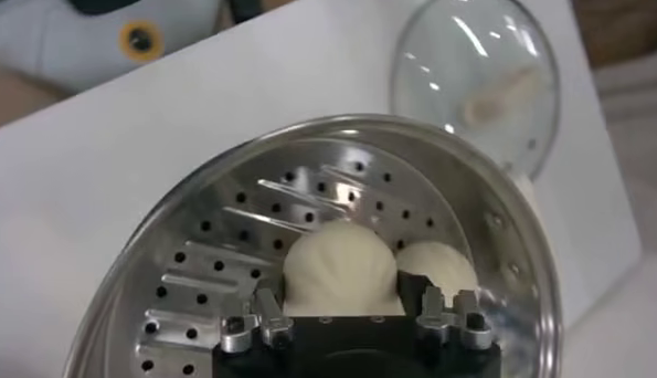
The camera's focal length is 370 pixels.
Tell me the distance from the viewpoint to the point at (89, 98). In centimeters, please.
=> 33.7 centimetres
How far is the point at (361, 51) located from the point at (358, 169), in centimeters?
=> 22.3 centimetres
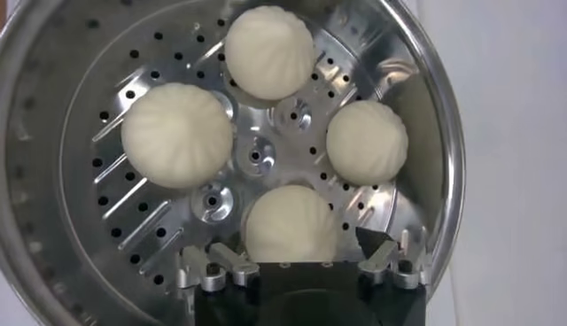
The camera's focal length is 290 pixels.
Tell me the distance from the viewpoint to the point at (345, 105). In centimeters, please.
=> 27.5 centimetres
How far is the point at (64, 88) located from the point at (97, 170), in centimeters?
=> 6.0 centimetres
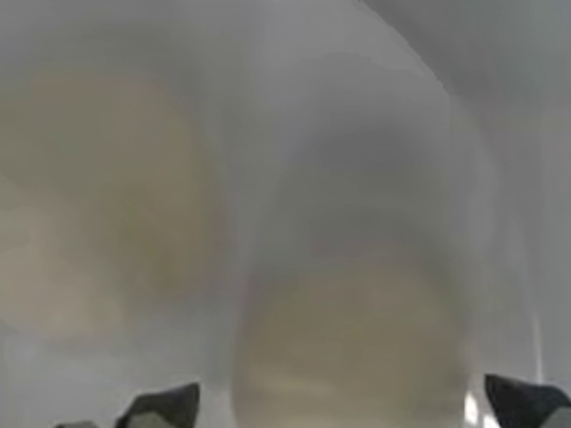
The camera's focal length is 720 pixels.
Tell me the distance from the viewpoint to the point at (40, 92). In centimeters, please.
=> 21.8 centimetres
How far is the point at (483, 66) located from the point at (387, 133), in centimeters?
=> 5.6 centimetres
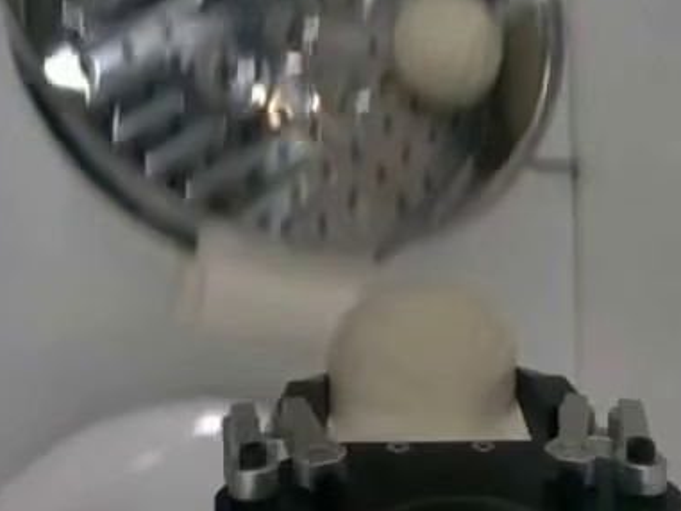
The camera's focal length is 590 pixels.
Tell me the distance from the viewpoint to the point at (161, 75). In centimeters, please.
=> 33.2 centimetres
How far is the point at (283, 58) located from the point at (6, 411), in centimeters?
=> 30.1 centimetres
